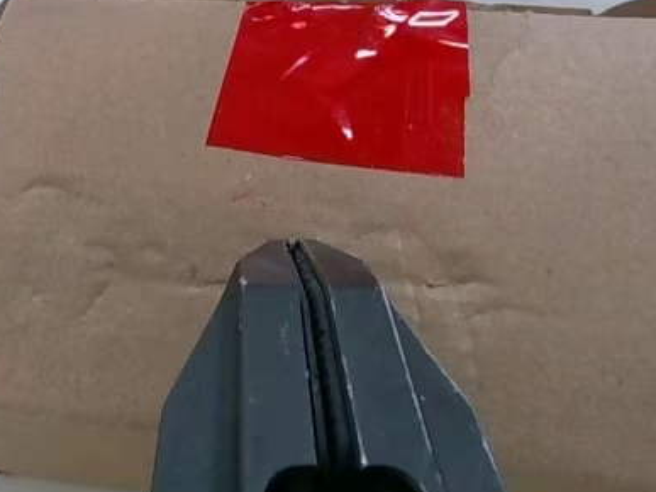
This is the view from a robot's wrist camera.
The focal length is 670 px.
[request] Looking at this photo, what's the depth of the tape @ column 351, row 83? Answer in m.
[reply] Its depth is about 0.120 meters.
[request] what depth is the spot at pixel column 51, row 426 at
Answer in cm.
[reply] I'd estimate 9.5 centimeters.
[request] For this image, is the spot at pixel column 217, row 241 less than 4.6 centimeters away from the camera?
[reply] No.
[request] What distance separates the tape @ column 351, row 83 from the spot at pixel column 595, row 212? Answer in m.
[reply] Straight line: 0.046 meters.
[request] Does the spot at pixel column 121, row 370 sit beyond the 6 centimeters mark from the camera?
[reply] Yes.
